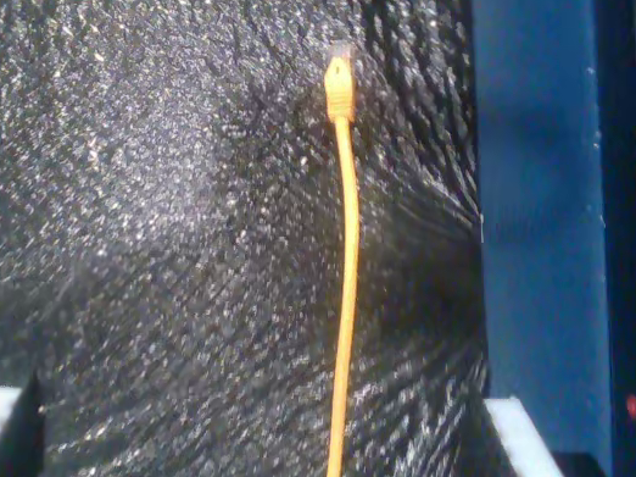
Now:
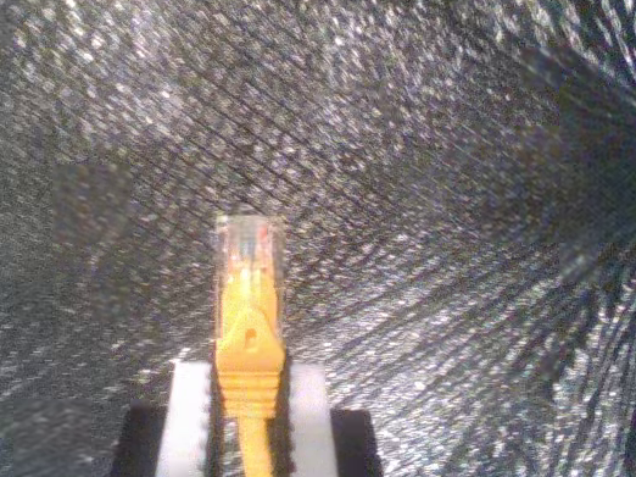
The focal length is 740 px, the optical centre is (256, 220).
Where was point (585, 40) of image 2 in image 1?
[421, 158]
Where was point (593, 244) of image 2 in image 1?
[422, 352]
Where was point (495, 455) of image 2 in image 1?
out of view
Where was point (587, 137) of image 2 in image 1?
[420, 248]
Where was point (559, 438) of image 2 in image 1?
out of view
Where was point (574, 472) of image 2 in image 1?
out of view
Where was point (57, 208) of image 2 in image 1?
out of view
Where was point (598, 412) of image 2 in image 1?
out of view
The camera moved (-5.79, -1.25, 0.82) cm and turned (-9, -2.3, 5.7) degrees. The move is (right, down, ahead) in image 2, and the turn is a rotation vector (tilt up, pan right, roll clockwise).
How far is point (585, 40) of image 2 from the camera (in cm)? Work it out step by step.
Same point in image 1: (421, 158)
Lens distortion: small
With the camera's turn undone = (421, 158) rotated by (9, 2.3, -5.7) degrees = (444, 19)
Shift in x = 444 - 585 = -141 px
Pixels from centre = 444 - 256 = 188 px
Depth = (focal length * move right - pixels from centre * move ahead) / shift = (740 * (-5.79) - 188 * 0.82) / (-141) = (-4284.6 - 154.16) / (-141) = -4438.76 / (-141) = 31.5 cm
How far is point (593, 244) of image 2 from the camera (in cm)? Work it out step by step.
Same point in image 1: (422, 352)
Lens distortion: small
With the camera's turn undone = (422, 352) rotated by (9, 2.3, -5.7) degrees = (458, 217)
Shift in x = 458 - 593 = -135 px
Pixels from centre = 458 - 256 = 202 px
Depth = (focal length * move right - pixels from centre * move ahead) / shift = (740 * (-5.79) - 202 * 0.82) / (-135) = (-4284.6 - 165.64) / (-135) = -4450.24 / (-135) = 33.0 cm
